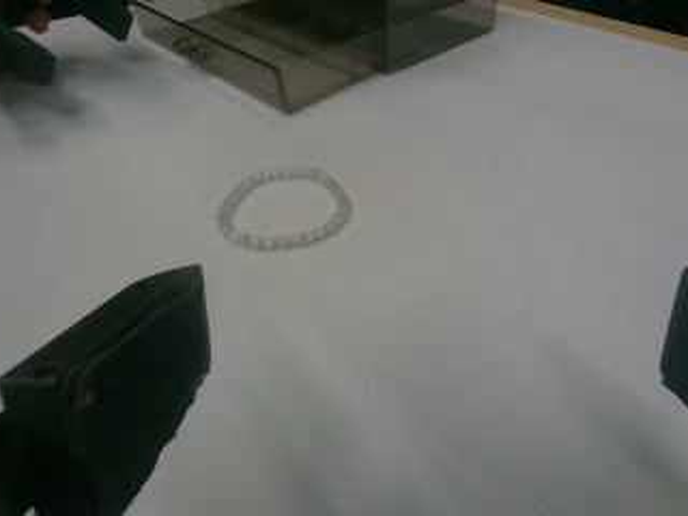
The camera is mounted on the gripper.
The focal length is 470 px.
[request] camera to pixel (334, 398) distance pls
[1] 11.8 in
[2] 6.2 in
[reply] 2
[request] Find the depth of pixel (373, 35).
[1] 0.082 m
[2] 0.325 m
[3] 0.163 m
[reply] 2
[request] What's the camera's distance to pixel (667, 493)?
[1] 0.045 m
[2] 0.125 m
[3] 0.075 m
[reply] 2
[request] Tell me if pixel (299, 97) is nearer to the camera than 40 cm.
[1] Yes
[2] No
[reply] 1
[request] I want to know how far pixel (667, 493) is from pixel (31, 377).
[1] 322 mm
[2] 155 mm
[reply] 2
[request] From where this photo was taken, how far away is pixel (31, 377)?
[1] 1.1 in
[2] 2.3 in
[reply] 2
